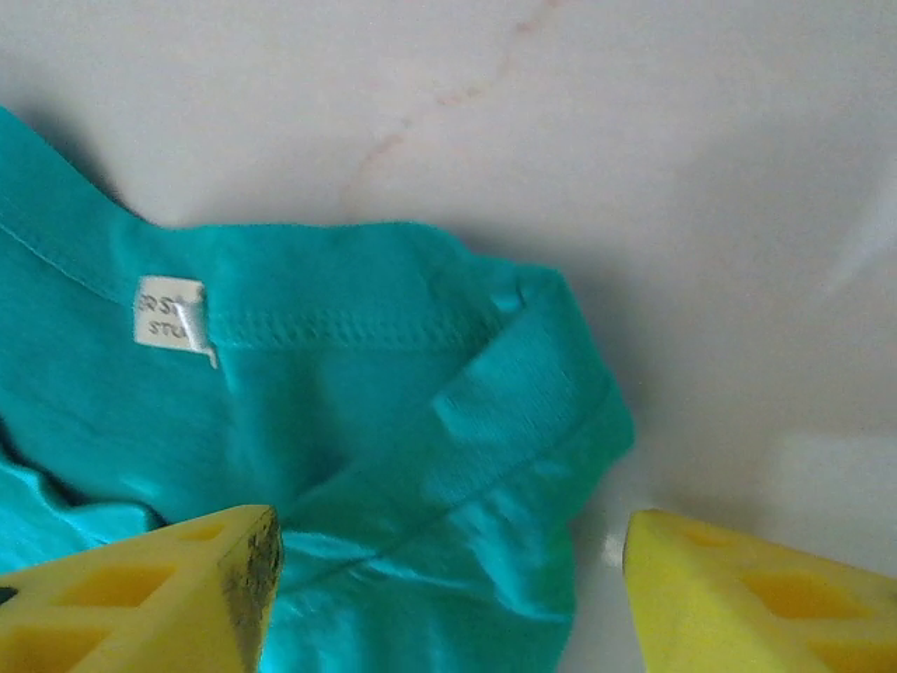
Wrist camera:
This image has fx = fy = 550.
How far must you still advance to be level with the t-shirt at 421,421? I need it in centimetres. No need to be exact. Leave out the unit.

1

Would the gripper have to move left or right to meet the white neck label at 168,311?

left

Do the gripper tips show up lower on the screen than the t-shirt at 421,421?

yes

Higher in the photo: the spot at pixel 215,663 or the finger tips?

the finger tips

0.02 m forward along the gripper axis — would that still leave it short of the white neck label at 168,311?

yes

